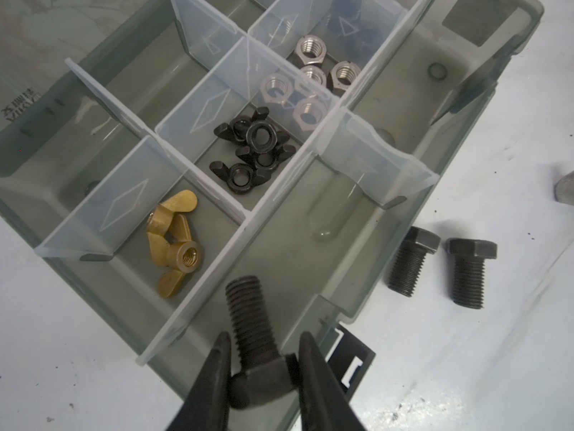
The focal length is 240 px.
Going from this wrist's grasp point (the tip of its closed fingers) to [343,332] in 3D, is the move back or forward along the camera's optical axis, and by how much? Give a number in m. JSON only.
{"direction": "forward", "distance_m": 0.031}

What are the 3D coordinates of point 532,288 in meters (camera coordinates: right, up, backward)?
(0.169, -0.047, -0.185)

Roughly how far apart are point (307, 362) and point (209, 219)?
112mm

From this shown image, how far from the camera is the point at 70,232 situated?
4.22 inches

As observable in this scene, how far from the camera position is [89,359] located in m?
0.142

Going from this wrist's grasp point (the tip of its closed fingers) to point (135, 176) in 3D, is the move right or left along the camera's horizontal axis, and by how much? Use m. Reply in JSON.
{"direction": "left", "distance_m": 0.072}

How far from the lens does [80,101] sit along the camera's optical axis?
136mm

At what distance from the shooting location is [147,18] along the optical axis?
0.462 feet

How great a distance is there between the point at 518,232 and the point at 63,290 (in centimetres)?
31.9

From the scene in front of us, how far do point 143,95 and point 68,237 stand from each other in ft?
0.371

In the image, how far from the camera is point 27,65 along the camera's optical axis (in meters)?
0.163

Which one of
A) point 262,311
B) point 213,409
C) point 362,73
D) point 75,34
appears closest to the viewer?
point 213,409

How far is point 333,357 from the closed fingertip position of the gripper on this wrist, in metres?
0.045

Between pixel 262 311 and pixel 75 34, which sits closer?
pixel 262 311

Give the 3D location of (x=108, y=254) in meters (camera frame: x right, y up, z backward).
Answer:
(-0.114, -0.023, -0.145)

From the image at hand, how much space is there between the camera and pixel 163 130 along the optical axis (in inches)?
4.59

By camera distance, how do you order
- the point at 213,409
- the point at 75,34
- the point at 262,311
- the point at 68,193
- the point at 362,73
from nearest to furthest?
the point at 213,409, the point at 262,311, the point at 362,73, the point at 68,193, the point at 75,34

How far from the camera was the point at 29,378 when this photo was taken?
13.6cm

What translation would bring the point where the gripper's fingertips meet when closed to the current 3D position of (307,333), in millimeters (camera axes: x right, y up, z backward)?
(17, 5, -3)

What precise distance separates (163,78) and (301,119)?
0.370 feet

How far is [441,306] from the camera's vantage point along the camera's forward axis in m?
0.175

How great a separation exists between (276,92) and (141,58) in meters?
0.096

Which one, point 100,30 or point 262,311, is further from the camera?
point 100,30

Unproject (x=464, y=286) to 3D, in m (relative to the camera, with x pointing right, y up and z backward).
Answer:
(0.112, -0.042, -0.166)

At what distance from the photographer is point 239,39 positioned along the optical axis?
0.127m

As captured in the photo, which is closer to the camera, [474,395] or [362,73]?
[362,73]

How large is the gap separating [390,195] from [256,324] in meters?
0.117
